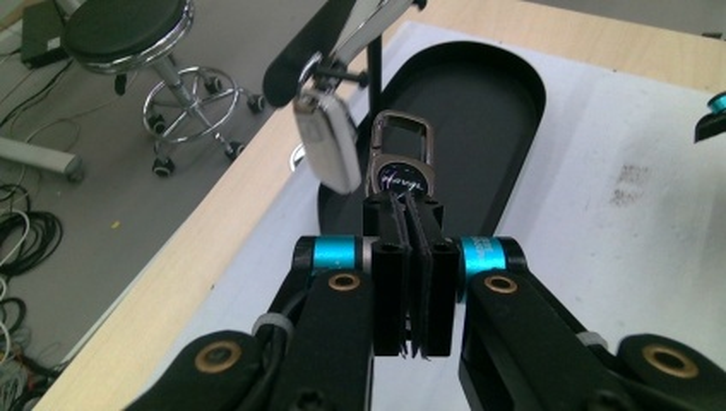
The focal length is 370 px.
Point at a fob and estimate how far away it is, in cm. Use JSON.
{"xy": [329, 136], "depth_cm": 20.5}
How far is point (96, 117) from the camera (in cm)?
139.1
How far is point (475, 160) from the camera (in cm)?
36.6
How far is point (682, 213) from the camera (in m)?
0.320
